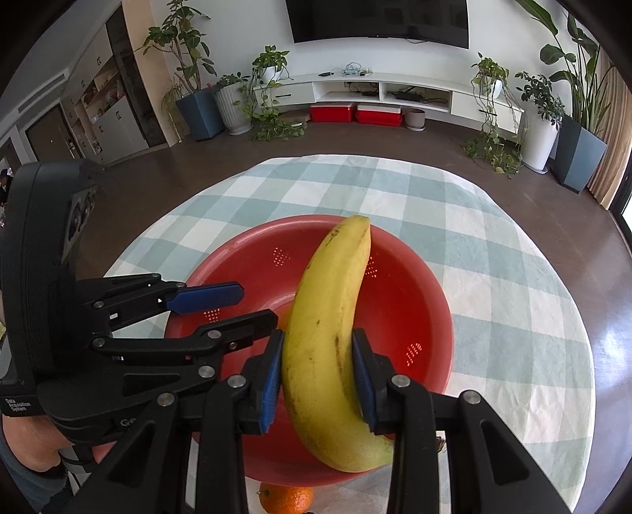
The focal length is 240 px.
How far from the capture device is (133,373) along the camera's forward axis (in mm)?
67

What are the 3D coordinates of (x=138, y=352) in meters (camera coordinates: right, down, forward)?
(-0.080, 0.035, 0.083)

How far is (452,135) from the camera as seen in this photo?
4.679ft

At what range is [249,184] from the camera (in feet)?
1.156

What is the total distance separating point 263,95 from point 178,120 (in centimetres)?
135.1

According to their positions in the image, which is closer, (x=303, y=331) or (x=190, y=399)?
(x=190, y=399)

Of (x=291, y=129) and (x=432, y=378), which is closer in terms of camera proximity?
(x=432, y=378)

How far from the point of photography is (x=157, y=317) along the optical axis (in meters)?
0.223

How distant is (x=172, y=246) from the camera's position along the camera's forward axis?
28.9 cm

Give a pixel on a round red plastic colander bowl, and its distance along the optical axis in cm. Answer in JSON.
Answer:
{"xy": [415, 316], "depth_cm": 15.2}

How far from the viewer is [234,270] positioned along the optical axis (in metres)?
0.194

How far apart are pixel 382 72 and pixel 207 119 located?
5.326 ft

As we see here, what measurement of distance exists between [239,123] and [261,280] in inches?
85.87

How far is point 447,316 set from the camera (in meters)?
0.131

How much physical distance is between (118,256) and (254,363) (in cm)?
166.3

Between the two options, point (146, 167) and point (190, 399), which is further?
point (146, 167)

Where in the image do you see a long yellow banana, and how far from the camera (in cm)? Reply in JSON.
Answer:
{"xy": [328, 336], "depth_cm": 9.8}

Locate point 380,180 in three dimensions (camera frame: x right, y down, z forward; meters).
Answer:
(0.090, -0.133, 0.316)

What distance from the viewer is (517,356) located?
15.0 cm

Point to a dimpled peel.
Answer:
(286, 499)
